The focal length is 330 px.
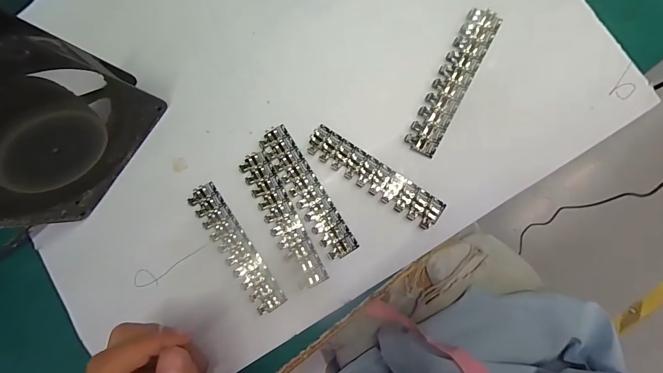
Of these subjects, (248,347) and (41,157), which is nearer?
(41,157)

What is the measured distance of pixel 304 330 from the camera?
0.254 metres

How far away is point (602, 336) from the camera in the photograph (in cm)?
36.5

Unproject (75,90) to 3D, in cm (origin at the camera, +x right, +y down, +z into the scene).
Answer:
(-17.8, -6.6, 23.2)

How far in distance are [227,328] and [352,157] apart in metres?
0.165

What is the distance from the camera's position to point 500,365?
1.177 ft

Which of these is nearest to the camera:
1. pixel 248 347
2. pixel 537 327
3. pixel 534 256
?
pixel 248 347

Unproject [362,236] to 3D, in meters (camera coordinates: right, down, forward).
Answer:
(0.023, 0.037, 0.251)

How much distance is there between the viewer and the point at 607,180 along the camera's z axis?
925mm

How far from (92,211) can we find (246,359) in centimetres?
17.8

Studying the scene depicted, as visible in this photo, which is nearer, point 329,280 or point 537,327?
point 329,280

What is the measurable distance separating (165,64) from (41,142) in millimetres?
116

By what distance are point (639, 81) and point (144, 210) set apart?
380 mm

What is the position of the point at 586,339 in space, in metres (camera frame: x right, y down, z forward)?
(0.271, 0.163, 0.356)

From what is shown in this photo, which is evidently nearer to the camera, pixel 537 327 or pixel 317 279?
pixel 317 279

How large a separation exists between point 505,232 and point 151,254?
982 millimetres

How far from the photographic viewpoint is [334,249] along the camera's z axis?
250mm

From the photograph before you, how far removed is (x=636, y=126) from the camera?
888 mm

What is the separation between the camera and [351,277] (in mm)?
251

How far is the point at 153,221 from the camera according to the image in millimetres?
280

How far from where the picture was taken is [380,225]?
0.248m

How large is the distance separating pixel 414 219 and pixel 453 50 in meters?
0.126

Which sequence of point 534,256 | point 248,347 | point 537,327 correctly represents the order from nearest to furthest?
point 248,347 < point 537,327 < point 534,256
